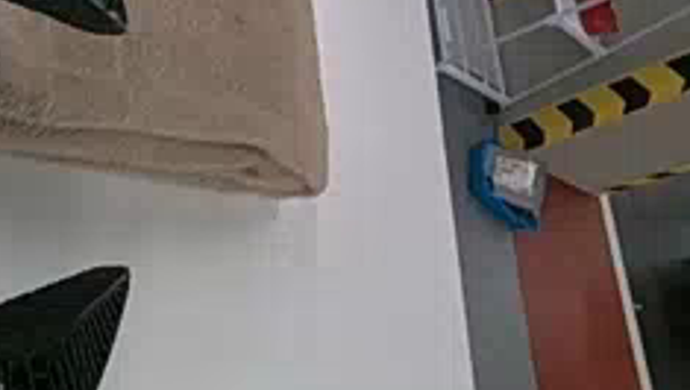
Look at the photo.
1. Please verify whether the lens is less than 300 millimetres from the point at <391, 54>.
No.
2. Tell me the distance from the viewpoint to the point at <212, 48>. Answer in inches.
Approximately 12.4 inches.
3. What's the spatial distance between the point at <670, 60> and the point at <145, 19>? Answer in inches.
Approximately 78.0 inches.
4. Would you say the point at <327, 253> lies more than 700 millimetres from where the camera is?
No.
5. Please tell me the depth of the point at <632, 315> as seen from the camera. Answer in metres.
Approximately 2.796 metres.
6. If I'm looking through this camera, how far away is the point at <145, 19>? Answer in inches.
Approximately 11.7 inches.
